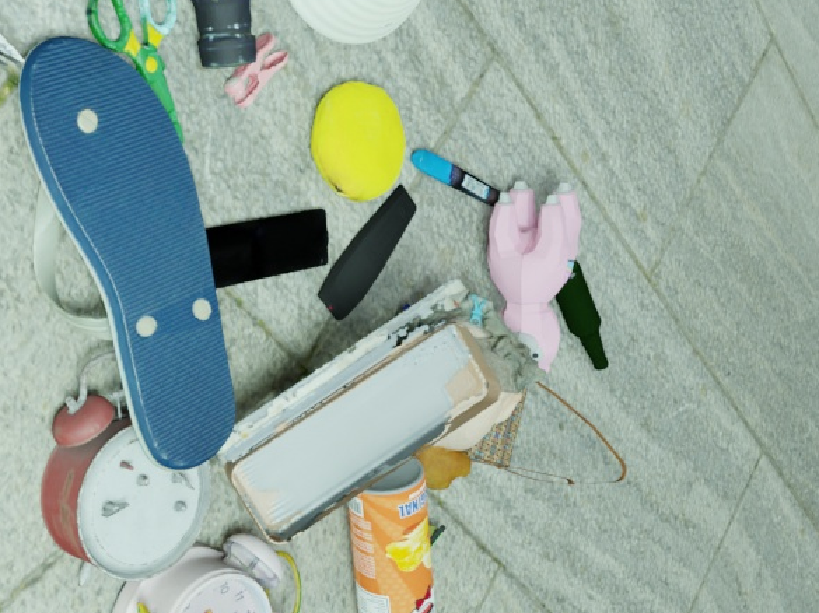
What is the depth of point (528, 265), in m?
1.069
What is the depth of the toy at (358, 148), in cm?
99.4
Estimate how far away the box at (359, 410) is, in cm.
93.6
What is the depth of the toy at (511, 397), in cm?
105.3
